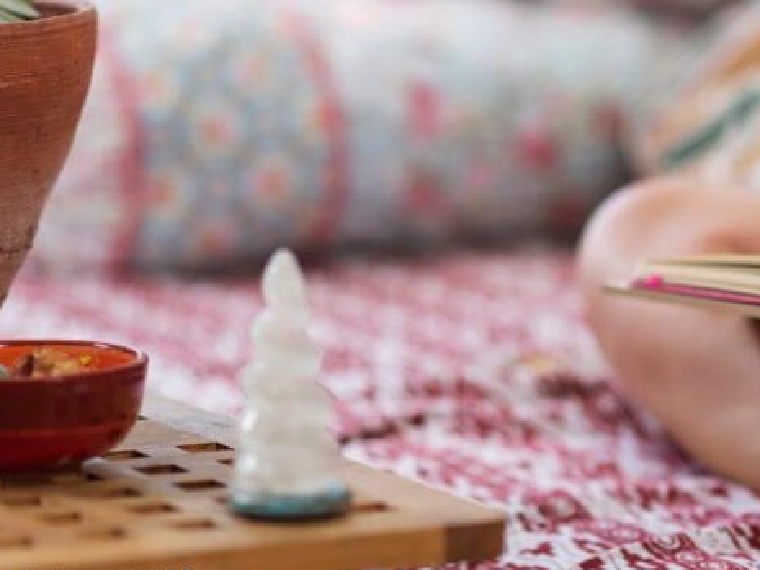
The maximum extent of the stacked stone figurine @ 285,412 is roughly 11 centimeters.
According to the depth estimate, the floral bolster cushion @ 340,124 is 254 centimeters from the camera.
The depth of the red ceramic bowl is 138 centimeters.
